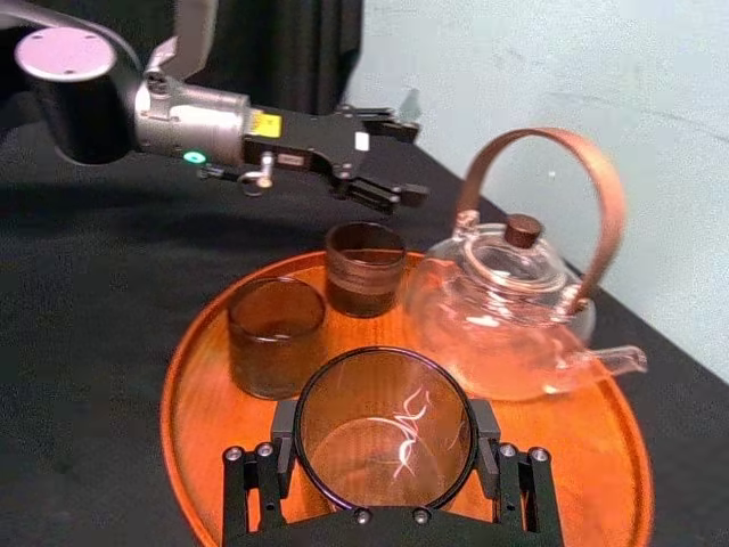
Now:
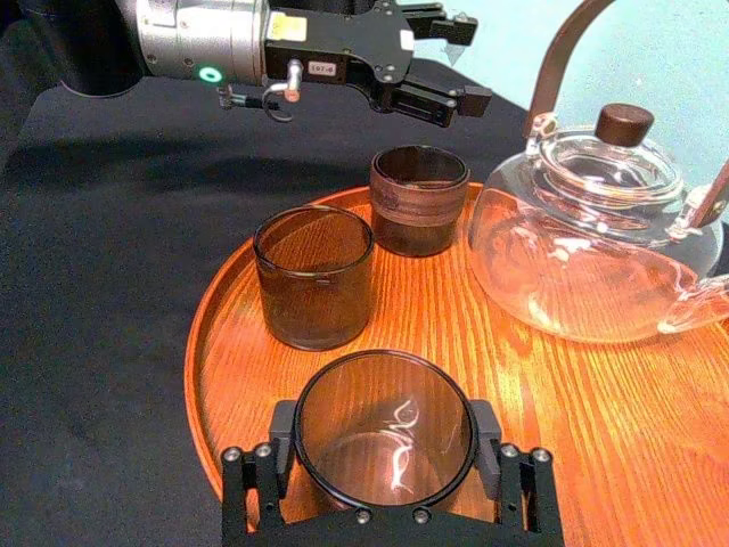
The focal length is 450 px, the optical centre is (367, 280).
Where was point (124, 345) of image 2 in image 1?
[103, 390]
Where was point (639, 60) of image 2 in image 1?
[550, 159]
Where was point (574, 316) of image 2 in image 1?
[484, 375]
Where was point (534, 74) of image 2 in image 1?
[470, 155]
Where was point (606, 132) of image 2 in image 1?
[510, 237]
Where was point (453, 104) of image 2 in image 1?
[397, 199]
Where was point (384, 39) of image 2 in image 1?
[343, 139]
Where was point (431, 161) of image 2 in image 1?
[376, 237]
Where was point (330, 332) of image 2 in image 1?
[288, 382]
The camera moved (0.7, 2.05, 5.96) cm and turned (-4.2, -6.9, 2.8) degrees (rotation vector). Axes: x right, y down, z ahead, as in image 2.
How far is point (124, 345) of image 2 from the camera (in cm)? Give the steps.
Match in image 1: (103, 390)
Lens distortion: small
Corrected for the turn = (103, 390) rotated by (4.2, 6.9, -2.8) degrees = (179, 361)
Parallax in x = 179 - 124 = 55 px
Pixels from centre = 179 - 367 = -188 px
Depth = (focal length * move right - pixels from centre * move ahead) / parallax = (450 * 0.7 - (-188) * 5.96) / 55 = (315 - (-1120.48)) / 55 = 1435.48 / 55 = 26.1 cm
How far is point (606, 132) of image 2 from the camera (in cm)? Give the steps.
Match in image 1: (510, 237)
Lens distortion: small
Corrected for the turn = (510, 237) rotated by (4.2, 6.9, -2.8) degrees = (571, 192)
Parallax in y = 192 - 132 = 60 px
Pixels from centre = 192 - 280 = -88 px
Depth = (focal length * move down - pixels from centre * move ahead) / parallax = (450 * 2.05 - (-88) * 5.96) / 60 = (922.5 - (-524.48)) / 60 = 1446.98 / 60 = 24.1 cm
